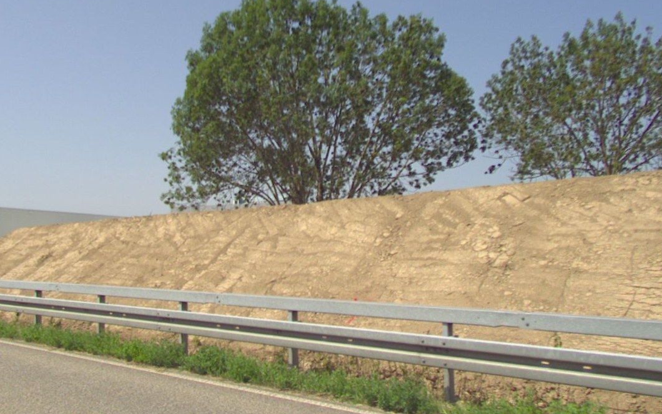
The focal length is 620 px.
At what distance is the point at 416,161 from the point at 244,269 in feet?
41.0

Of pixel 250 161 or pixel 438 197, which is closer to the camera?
pixel 438 197

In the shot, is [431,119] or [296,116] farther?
[296,116]

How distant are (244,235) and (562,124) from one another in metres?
13.8

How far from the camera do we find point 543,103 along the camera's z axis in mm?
24150

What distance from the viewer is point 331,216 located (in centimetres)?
1279

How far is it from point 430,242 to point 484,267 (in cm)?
136

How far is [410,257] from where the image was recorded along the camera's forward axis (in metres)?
10.5

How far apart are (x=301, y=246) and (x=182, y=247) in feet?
11.4

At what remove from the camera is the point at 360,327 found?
9.15 m

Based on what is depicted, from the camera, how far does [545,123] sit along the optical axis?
22.5m

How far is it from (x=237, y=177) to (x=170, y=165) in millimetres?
2576

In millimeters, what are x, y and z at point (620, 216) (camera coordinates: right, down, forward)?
(4118, 154, 9600)

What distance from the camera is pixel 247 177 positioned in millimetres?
25116

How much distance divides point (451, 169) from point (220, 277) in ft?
42.6

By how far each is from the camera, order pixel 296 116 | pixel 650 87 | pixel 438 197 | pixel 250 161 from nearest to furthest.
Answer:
1. pixel 438 197
2. pixel 650 87
3. pixel 296 116
4. pixel 250 161

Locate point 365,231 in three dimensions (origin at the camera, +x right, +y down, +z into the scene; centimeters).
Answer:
(62, 45, 1181)

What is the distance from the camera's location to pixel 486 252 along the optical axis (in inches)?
385

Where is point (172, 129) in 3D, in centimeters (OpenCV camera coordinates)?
(-648, -308, 2490)

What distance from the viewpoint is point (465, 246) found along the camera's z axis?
10169mm

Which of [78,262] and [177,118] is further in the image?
[177,118]

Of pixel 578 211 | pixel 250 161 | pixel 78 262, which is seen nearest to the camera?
pixel 578 211

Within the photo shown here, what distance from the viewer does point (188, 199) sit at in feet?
80.5
